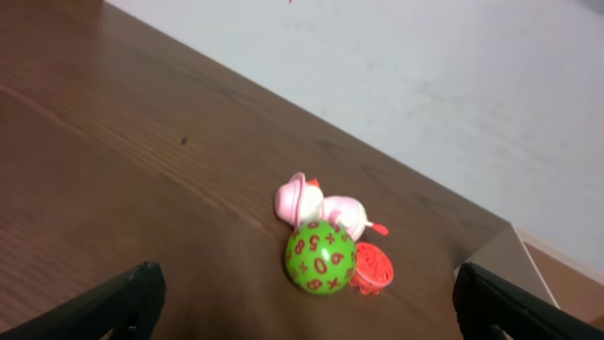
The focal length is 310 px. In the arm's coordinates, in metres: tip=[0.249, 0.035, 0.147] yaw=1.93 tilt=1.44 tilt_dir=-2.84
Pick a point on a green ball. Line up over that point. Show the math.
Green ball: pixel (321, 257)
Going straight down, the gripper lands: below the picture
Offset right in the picture ≈ 0.065 m
Offset up in the picture ≈ 0.109 m
Picture right, in the arm's axes = (cos(yaw), sin(yaw)) = (cos(1.93), sin(1.93)) = (-0.352, 0.936)
Picture up, in the arm's axes = (-sin(yaw), cos(yaw)) = (-0.936, -0.352)
Move = offset right × picture right + offset up × picture up = 0.065 × (-0.352, 0.936) + 0.109 × (-0.936, -0.352) = (-0.125, 0.022) m
New position = tip + move = (0.249, 0.035) + (-0.125, 0.022) = (0.124, 0.057) m
Length of the move = √((-0.125)² + 0.022²) = 0.127 m
Lined up before moving (within 0.02 m)? 0.127 ≥ 0.02, so no
